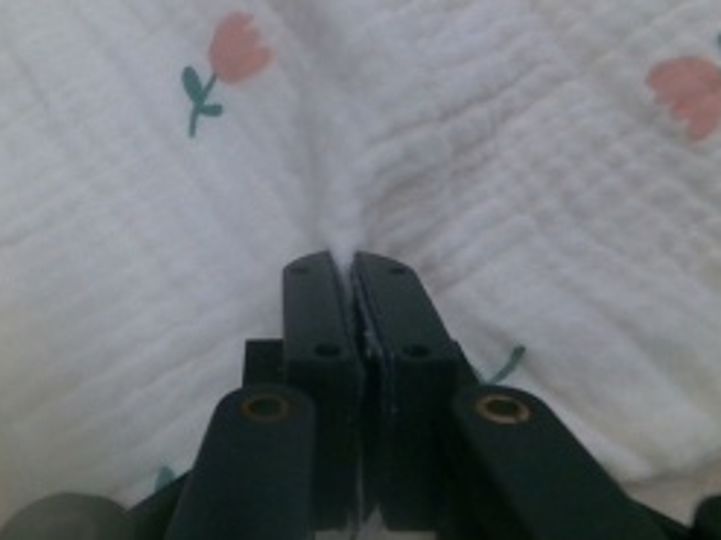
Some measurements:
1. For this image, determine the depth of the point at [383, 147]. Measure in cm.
10.8
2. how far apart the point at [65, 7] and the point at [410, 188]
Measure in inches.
3.4
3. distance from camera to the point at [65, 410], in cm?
8.9
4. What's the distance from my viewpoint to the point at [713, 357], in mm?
99
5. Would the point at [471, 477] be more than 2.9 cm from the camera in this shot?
Yes
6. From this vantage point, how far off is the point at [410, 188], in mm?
110
